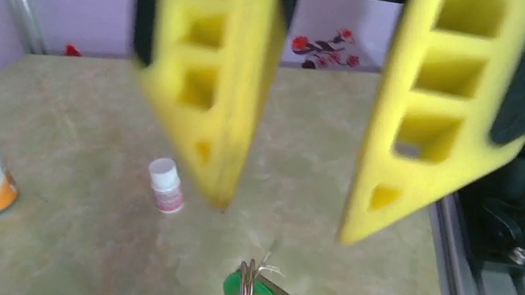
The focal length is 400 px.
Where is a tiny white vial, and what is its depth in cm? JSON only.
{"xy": [164, 181], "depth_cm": 38.3}
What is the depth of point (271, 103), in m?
0.57
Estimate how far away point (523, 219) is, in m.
0.35
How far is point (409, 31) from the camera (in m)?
0.07
